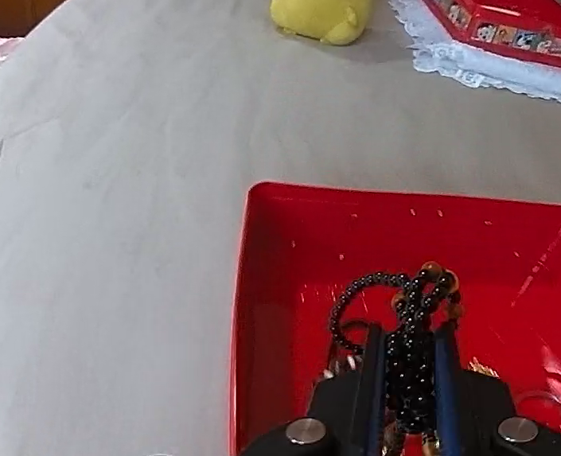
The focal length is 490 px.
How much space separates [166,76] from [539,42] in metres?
0.510

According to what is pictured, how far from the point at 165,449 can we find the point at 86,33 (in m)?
0.532

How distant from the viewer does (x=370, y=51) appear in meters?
0.607

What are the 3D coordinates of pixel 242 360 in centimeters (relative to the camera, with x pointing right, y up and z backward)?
(-2.2, -6.9, -25.5)

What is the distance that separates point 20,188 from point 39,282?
0.107m

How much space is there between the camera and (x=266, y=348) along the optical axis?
310 millimetres

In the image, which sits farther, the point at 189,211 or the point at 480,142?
the point at 480,142

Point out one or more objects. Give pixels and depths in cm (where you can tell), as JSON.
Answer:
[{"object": "black bead necklace", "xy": [410, 306]}, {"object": "red tray", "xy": [281, 227], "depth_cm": 34.4}]

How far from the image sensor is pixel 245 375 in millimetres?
263

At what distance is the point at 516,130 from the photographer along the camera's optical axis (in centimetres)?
51.1

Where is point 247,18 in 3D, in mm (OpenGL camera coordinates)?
(-57, 287, -639)

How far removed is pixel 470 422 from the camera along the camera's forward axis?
0.077 meters

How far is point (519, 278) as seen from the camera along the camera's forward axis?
357 millimetres

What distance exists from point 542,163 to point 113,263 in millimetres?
435

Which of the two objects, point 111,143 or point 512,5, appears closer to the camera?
point 111,143

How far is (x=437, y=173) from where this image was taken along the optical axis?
0.444 metres

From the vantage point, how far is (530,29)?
580mm

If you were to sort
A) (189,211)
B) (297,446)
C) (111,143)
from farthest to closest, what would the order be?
1. (111,143)
2. (189,211)
3. (297,446)
